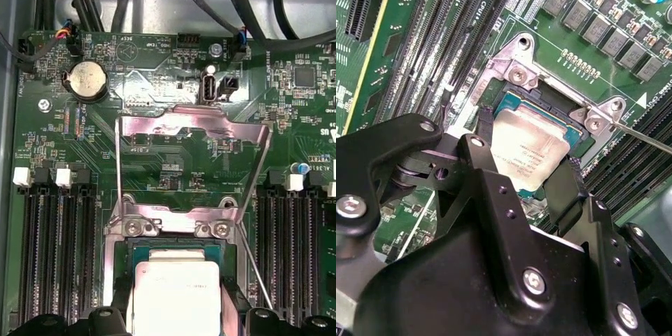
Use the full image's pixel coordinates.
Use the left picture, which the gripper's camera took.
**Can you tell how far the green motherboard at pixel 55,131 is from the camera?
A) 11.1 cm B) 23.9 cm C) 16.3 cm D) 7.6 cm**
C

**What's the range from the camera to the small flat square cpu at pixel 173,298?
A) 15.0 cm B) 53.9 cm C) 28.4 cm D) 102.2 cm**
A

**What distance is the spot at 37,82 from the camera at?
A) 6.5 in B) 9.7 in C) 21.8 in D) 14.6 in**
A

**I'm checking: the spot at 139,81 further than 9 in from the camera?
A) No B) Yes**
A

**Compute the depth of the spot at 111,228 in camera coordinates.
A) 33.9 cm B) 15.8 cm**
B

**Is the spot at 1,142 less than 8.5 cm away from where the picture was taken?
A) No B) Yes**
A

